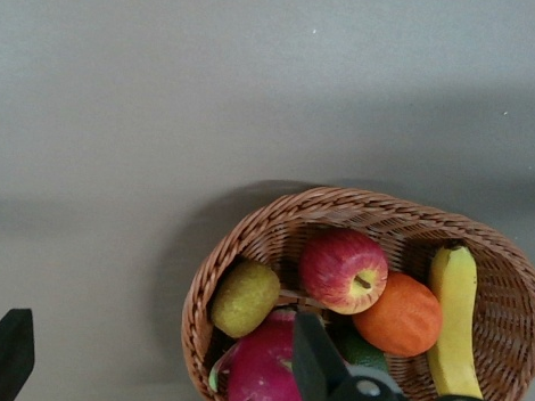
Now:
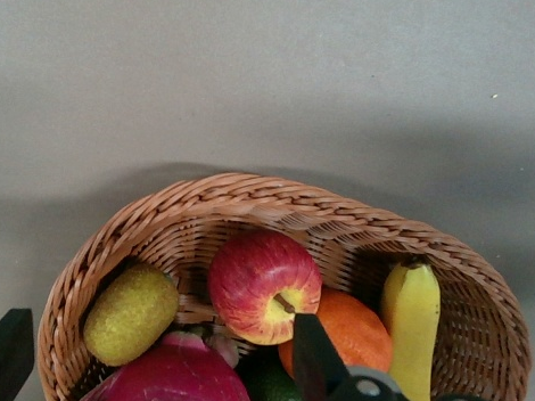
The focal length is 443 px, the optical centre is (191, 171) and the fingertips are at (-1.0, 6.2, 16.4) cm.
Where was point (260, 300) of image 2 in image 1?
[347, 279]
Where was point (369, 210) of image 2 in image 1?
[420, 207]
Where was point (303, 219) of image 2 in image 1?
[369, 218]
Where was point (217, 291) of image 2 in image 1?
[311, 275]
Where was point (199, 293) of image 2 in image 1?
[287, 281]
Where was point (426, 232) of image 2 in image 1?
[463, 222]
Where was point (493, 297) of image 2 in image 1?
[517, 268]
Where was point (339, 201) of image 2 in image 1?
[398, 202]
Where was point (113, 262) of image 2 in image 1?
[232, 259]
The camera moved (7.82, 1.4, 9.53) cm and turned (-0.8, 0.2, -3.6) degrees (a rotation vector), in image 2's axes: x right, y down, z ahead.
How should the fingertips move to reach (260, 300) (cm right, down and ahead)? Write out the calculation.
Same point in image 1: (347, 279)
Lens distortion: small
Without the rotation = (347, 279) rotated by (0.8, -0.2, 3.6) degrees = (338, 282)
Disparity in x = 338 - 260 = 78 px
Pixels from centre = 338 - 191 = 147 px
Depth = (focal length * move right - pixels from centre * move ahead) / disparity = (443 * 7.82 - 147 * 9.53) / 78 = (3464.26 - 1400.91) / 78 = 2063.35 / 78 = 26.5 cm
Right of the camera = (x - centre x) * depth / focal length = (260 - 191) * 26.5 / 443 = 4.1 cm
Down from the camera = (y - centre y) * depth / focal length = (300 - 171) * 26.5 / 443 = 7.7 cm
From the fingertips = (right, down, depth) - fingertips = (4.1, 7.7, 26.5) - (-1.0, 6.2, 16.4) = (5.1, 1.5, 10.1) cm
Between the fingers? no
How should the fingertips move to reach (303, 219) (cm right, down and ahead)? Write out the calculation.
Same point in image 1: (369, 218)
Lens distortion: small
Without the rotation = (369, 218) rotated by (0.8, -0.2, 3.6) degrees = (364, 223)
Disparity in x = 364 - 303 = 61 px
Pixels from centre = 364 - 191 = 173 px
Depth = (focal length * move right - pixels from centre * move ahead) / disparity = (443 * 7.82 - 173 * 9.53) / 61 = (3464.26 - 1648.69) / 61 = 1815.57 / 61 = 29.8 cm
Right of the camera = (x - centre x) * depth / focal length = (303 - 191) * 29.8 / 443 = 7.5 cm
Down from the camera = (y - centre y) * depth / focal length = (219 - 171) * 29.8 / 443 = 3.2 cm
From the fingertips = (right, down, depth) - fingertips = (7.5, 3.2, 29.8) - (-1.0, 6.2, 16.4) = (8.5, -3.0, 13.4) cm
Between the fingers? no
